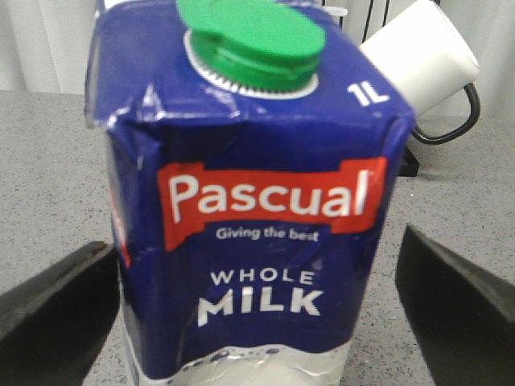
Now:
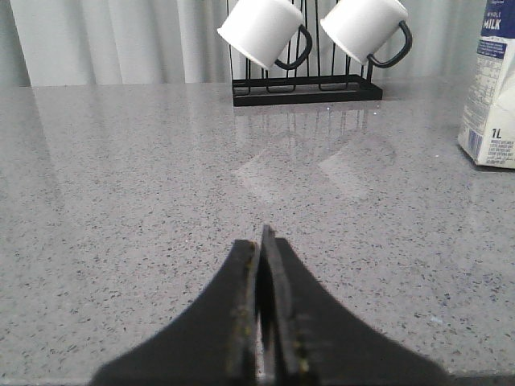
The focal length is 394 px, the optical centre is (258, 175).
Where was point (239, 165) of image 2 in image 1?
out of view
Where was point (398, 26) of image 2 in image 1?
[461, 89]
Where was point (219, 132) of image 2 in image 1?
hidden
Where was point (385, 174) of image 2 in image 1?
out of view
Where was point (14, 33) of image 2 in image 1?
out of view
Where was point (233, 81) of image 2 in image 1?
hidden
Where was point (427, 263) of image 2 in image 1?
out of view
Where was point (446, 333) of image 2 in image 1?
out of view
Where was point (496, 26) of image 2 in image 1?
out of view
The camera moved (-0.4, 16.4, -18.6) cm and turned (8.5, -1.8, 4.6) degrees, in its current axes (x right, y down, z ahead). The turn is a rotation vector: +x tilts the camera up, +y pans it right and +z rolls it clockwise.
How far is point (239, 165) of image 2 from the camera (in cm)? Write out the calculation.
Match in image 1: out of view, so can't triangulate
Depth by eye ≈ 38.6 cm
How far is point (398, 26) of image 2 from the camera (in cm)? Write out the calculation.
Match in image 1: (461, 89)
Lens distortion: small
With the camera's turn undone = (461, 89) rotated by (-8.5, 1.8, -4.6) degrees = (467, 132)
Parallax in y = 132 - 26 = 106 px
Pixels from centre = 132 - 175 = -43 px
Depth = (focal length * move down - pixels from centre * move ahead) / parallax = (394 * 16.4 - (-43) * (-18.6)) / 106 = (6461.6 - 799.8) / 106 = 5661.8 / 106 = 53.4 cm
